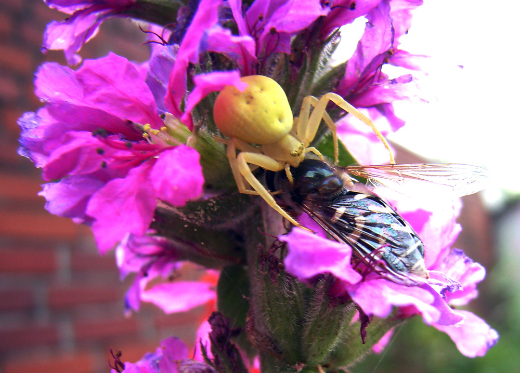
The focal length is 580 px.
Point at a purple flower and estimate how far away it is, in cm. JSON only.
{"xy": [404, 297], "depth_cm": 3.0}
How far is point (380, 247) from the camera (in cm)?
3.2
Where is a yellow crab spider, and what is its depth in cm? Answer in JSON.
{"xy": [272, 131], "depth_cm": 3.3}
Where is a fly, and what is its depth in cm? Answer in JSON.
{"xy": [371, 210], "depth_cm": 3.4}
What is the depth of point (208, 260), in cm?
4.4
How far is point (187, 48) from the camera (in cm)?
3.1
